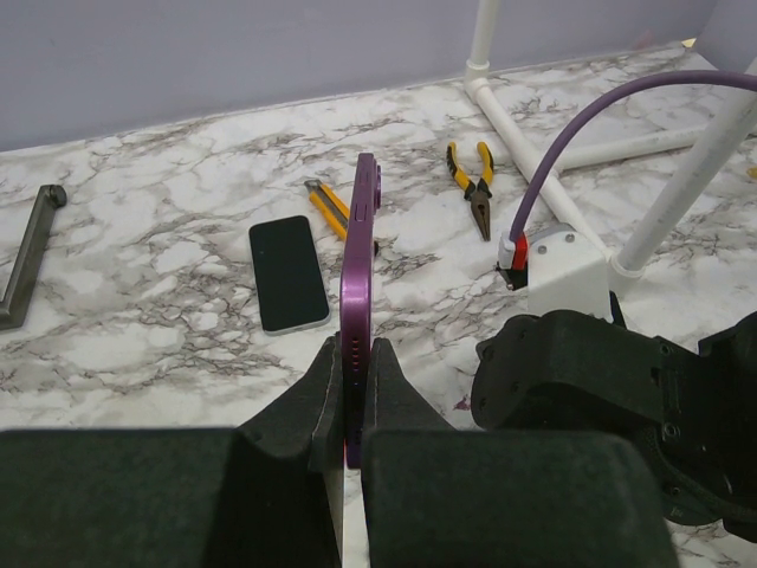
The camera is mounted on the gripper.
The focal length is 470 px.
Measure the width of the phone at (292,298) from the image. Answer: 7.0 centimeters
